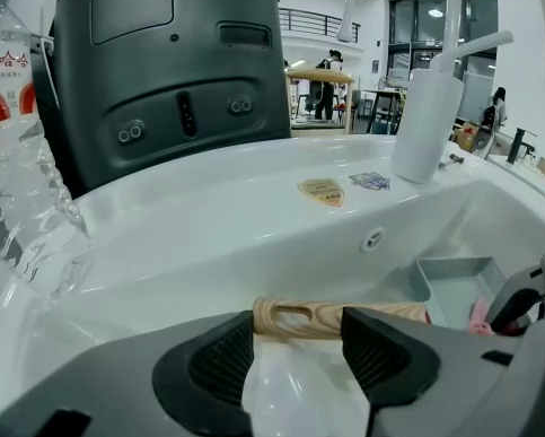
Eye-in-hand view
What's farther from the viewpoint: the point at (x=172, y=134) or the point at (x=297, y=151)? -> point at (x=172, y=134)
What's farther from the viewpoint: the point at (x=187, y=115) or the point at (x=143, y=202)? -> point at (x=187, y=115)
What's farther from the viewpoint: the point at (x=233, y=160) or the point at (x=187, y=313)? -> point at (x=233, y=160)
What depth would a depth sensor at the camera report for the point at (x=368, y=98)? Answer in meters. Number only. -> 2.801
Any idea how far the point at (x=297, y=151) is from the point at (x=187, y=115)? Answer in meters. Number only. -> 0.284
